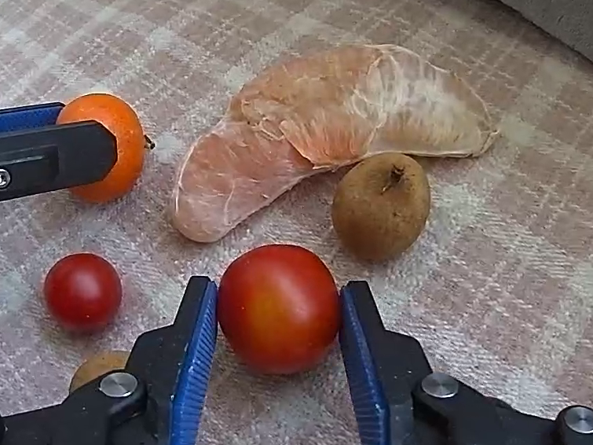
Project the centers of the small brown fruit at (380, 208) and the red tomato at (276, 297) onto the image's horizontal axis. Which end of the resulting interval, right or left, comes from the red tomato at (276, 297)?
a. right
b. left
b.

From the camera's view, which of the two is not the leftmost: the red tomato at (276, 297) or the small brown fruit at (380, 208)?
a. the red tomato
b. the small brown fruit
b.

